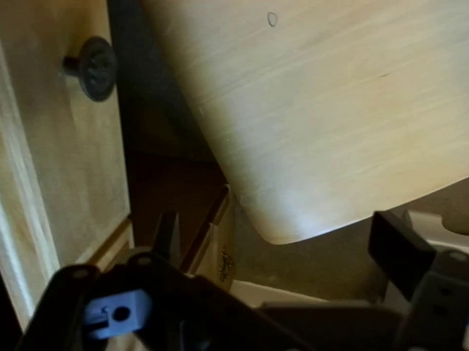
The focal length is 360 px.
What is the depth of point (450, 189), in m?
0.806
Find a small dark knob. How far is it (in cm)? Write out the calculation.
Position in the image: (92, 66)
Endpoints: (80, 51), (113, 86)
Size in the image = sqrt((113 - 80)**2 + (86 - 51)**2) = 48 px
Real size ~ 2.5 cm
Distance = focal length * real size / size in the image = 360 * 2.5 / 48 = 18.8 cm
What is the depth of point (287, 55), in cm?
39.0
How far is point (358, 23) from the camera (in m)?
0.362
